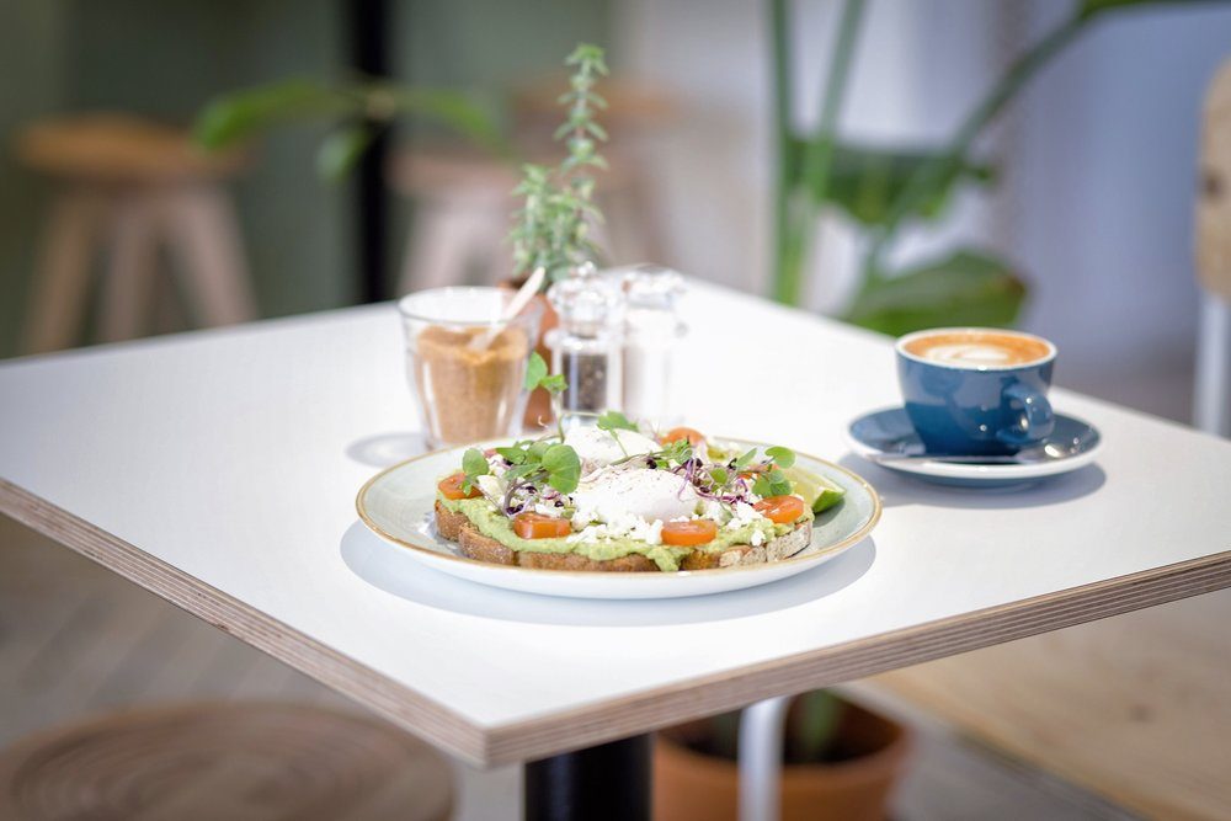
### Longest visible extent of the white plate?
26 centimeters

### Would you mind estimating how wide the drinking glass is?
7 centimeters

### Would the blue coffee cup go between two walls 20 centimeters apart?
yes

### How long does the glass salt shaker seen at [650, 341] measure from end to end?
10 centimeters

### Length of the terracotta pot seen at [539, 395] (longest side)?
10 centimeters

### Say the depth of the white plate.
137 centimeters

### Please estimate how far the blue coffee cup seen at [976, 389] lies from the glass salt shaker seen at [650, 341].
22 centimeters

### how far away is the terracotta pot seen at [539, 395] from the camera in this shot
165 centimeters

